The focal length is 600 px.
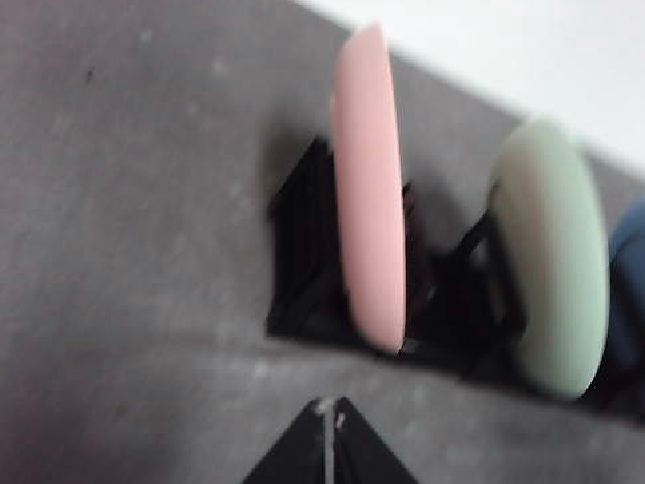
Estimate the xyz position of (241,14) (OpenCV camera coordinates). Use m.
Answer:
(-0.079, -0.222, 0.608)

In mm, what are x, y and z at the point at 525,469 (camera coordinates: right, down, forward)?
(145, 163, 426)

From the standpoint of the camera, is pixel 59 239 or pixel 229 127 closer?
pixel 59 239

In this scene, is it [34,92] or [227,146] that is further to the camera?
[227,146]

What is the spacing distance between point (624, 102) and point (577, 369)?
59.9 centimetres

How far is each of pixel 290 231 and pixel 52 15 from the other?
0.812ft

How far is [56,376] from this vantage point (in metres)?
0.306

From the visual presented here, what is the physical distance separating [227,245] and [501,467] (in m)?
0.245

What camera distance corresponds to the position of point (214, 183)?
44.6cm

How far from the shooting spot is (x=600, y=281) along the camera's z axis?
33.5cm

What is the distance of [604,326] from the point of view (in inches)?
13.41

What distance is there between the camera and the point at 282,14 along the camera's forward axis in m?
0.652

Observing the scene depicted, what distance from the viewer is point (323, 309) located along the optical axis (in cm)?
38.3

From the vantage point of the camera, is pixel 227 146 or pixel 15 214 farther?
pixel 227 146

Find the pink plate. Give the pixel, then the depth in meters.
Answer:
(369, 193), 0.295 meters

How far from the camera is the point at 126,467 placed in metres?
0.296

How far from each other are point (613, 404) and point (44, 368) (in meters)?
0.428

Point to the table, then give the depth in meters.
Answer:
(66, 288), 0.338 meters

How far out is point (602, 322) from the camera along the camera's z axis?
0.339m
